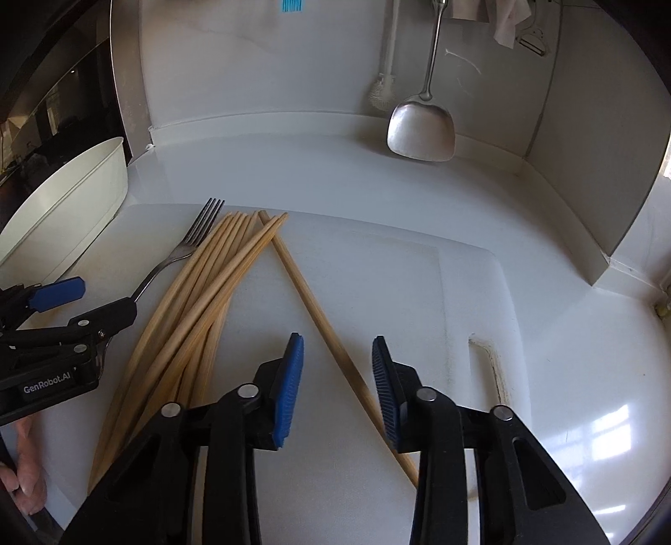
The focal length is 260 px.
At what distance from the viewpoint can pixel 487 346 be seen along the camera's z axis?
0.137m

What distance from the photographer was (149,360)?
108 mm

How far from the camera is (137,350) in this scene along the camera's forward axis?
0.110 m

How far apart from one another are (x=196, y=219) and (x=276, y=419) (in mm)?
184

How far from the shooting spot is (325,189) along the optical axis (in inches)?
9.82

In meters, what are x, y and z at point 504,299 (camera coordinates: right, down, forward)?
(0.123, 0.010, 0.162)

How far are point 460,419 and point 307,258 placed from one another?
0.137 metres

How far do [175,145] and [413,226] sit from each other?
1.512 feet

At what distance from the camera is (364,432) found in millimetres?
106

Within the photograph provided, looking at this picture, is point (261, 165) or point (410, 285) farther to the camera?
point (261, 165)

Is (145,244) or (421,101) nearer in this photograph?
(145,244)

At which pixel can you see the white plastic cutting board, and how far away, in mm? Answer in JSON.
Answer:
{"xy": [419, 302], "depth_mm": 154}

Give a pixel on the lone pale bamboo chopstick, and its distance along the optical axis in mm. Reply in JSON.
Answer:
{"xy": [318, 318], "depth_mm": 141}

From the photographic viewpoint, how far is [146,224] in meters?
0.196

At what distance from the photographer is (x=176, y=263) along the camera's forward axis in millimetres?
164

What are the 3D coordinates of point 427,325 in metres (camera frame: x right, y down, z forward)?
(0.053, 0.023, 0.144)

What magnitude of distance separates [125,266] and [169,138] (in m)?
0.392

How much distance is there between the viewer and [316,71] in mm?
299

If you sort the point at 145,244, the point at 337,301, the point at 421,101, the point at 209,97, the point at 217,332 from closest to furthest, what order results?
the point at 217,332, the point at 337,301, the point at 145,244, the point at 421,101, the point at 209,97
